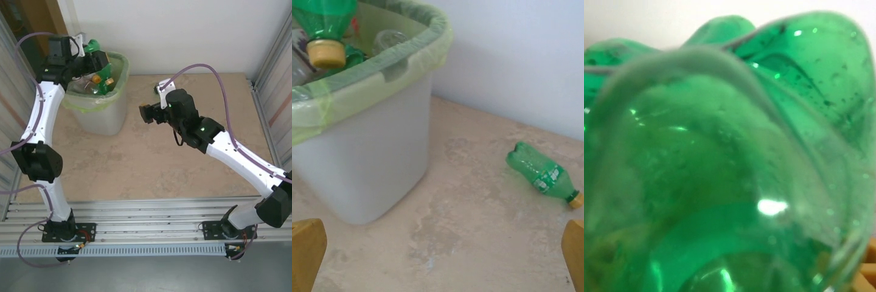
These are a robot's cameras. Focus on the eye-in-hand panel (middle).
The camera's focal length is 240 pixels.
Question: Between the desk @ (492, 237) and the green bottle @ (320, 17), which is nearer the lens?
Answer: green bottle

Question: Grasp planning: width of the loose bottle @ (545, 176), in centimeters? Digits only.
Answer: 6.0

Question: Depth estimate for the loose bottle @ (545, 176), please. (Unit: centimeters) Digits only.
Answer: 44.2

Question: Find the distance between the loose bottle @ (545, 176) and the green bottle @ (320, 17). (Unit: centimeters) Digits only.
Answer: 41.5

